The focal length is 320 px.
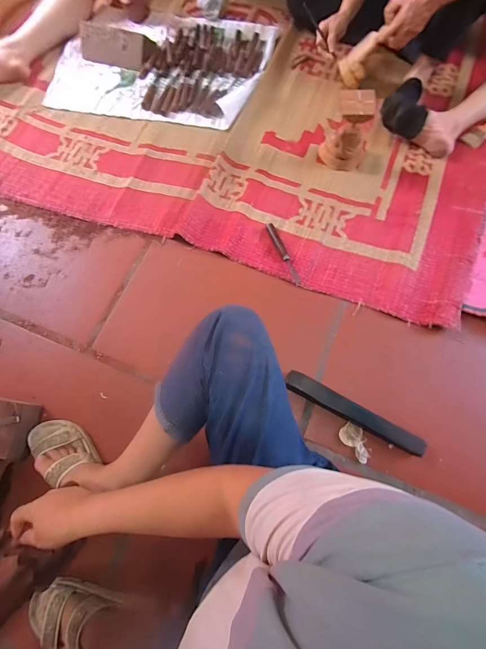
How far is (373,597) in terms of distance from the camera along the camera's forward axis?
0.156 meters

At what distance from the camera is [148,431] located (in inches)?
22.72

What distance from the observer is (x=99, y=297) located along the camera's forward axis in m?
0.767

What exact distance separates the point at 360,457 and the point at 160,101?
109.0 cm

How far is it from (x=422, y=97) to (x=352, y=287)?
0.678 m

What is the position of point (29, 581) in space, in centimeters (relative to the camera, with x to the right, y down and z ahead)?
(-28.6, 34.4, 42.8)

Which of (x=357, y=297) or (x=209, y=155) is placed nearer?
(x=357, y=297)

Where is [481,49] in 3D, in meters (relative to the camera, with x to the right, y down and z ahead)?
(0.752, -0.867, 1.008)

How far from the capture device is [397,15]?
793mm

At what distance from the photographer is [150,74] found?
3.205 ft

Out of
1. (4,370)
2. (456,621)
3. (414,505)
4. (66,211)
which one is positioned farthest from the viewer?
(66,211)

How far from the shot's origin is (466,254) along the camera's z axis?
0.777m

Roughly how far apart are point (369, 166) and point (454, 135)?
0.244 metres

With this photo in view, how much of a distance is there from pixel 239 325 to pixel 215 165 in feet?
1.872

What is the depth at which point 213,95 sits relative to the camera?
957mm

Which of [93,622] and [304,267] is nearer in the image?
[93,622]

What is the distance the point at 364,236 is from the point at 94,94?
900 millimetres

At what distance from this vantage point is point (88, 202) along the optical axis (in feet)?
2.795

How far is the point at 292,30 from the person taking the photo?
1052 millimetres

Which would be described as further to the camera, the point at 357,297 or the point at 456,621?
the point at 357,297

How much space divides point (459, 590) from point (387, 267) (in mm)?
740

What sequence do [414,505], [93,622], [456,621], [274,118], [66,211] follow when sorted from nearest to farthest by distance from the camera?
[456,621], [414,505], [93,622], [66,211], [274,118]

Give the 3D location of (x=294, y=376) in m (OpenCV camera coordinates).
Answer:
(0.111, 0.112, 0.686)
